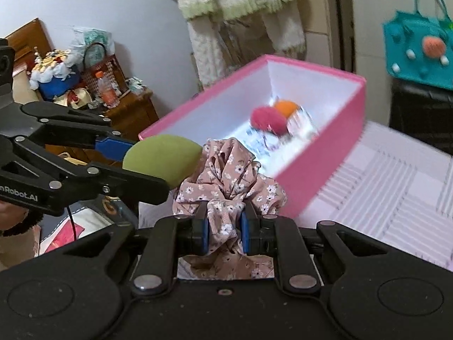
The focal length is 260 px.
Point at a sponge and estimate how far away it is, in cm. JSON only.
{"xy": [171, 158], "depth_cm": 16.2}
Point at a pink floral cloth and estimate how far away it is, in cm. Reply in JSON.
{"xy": [225, 178], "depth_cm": 15.8}
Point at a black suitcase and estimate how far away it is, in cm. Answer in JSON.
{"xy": [440, 118], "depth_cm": 63.1}
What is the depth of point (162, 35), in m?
1.39
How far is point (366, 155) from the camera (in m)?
0.36
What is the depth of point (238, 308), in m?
0.05
